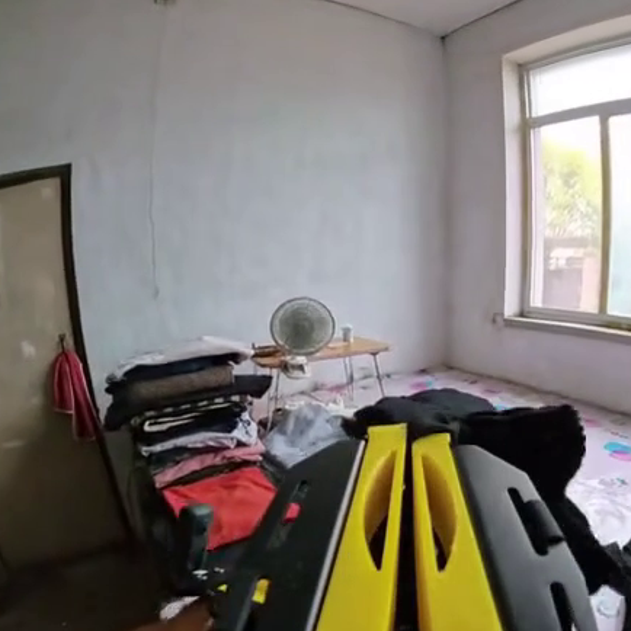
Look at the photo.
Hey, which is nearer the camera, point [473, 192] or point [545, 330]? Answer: Point [545, 330] is in front.
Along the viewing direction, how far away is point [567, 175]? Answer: It's 234 centimeters away.
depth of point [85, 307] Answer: The depth is 209 centimeters.
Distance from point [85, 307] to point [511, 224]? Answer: I'd say 265 centimeters.
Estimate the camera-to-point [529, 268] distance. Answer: 260 centimeters.
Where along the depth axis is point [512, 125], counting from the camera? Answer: Maybe 255 centimeters.
